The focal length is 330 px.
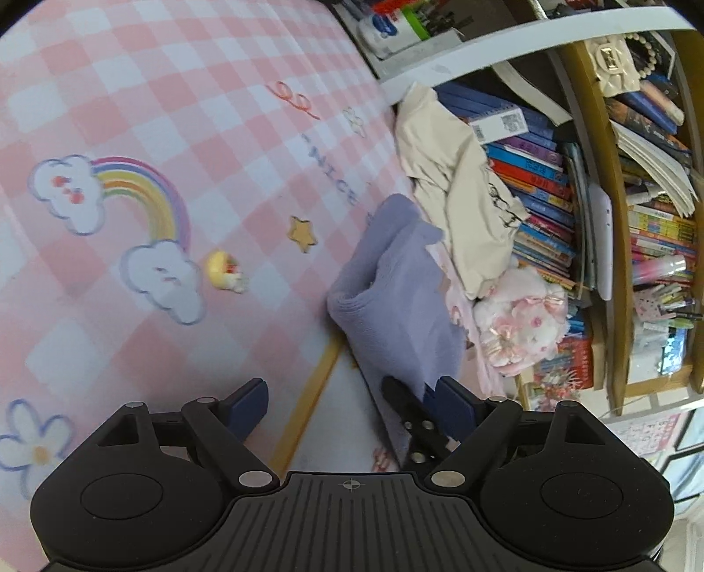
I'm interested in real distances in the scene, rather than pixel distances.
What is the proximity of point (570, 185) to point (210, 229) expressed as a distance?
60.6 cm

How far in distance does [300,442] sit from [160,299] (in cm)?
11.0

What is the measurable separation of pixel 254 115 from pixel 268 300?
13.1 centimetres

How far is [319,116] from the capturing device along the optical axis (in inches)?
10.33

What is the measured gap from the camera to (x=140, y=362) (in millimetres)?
112

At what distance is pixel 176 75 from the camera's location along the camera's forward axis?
0.457ft

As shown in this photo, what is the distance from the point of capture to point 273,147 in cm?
20.6

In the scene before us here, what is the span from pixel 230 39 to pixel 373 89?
27.1 cm

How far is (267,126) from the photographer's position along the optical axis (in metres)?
0.20

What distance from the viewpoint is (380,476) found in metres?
0.06

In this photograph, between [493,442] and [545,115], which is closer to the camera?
[493,442]

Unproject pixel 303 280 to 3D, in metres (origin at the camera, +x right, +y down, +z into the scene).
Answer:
(-0.032, -0.015, 0.208)

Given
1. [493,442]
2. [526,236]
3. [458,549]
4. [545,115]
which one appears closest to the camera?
[458,549]

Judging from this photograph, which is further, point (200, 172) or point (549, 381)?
point (549, 381)

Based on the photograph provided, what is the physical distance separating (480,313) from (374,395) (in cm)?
37.7

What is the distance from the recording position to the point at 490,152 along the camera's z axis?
0.50 meters

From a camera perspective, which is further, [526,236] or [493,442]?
[526,236]

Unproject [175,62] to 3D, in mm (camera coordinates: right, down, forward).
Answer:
(-109, -148, 138)

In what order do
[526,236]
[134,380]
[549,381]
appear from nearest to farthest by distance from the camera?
1. [134,380]
2. [526,236]
3. [549,381]

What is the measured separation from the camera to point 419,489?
58 millimetres

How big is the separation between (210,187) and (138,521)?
0.523 feet

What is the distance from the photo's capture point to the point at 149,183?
12.6cm

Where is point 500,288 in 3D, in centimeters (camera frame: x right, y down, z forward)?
(25.7, -2.8, 53.4)
